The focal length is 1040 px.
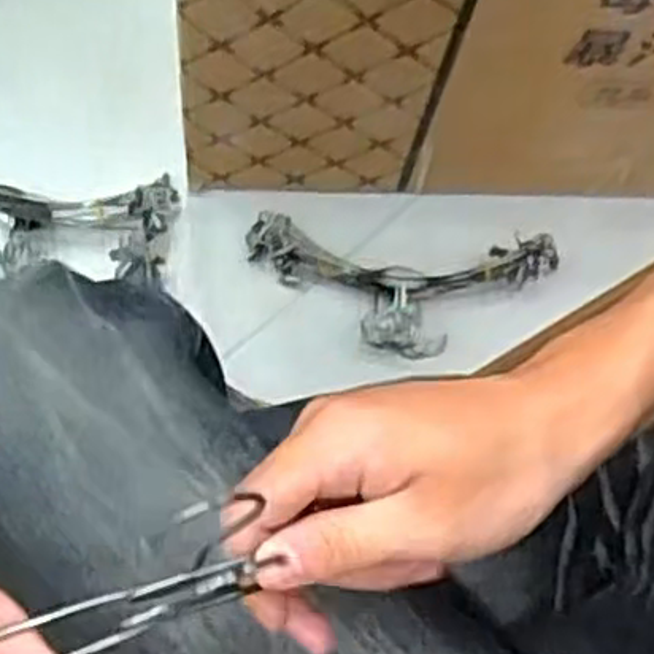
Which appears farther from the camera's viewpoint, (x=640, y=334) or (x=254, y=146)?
(x=254, y=146)

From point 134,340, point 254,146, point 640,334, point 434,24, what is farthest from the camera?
point 254,146

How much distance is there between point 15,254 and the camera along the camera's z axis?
1.014 metres

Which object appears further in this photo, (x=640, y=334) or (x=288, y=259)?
(x=288, y=259)

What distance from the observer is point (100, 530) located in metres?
0.410

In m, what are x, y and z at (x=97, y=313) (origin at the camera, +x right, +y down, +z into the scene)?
(-0.104, -0.006, 0.467)

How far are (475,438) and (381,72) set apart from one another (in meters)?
0.611

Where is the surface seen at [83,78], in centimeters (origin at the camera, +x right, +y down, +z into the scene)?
(-26.8, -26.8, 115.8)

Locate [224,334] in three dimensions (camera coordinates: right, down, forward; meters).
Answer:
(-0.104, 0.009, 1.046)

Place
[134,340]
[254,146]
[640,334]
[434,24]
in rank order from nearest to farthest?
[640,334] → [134,340] → [434,24] → [254,146]

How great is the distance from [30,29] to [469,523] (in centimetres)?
94.8

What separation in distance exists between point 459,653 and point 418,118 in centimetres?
63.9

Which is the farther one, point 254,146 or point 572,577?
point 254,146

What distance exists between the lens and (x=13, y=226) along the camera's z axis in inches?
39.88

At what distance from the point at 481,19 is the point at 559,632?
0.532 metres

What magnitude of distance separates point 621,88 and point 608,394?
0.633m

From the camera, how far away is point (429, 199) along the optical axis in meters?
1.115

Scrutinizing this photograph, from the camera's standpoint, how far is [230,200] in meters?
1.097

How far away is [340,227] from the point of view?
109.9 cm

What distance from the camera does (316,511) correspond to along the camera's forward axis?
35.7 centimetres

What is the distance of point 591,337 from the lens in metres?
0.395

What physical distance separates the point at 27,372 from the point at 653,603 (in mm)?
294

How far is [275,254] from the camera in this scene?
1.061 metres
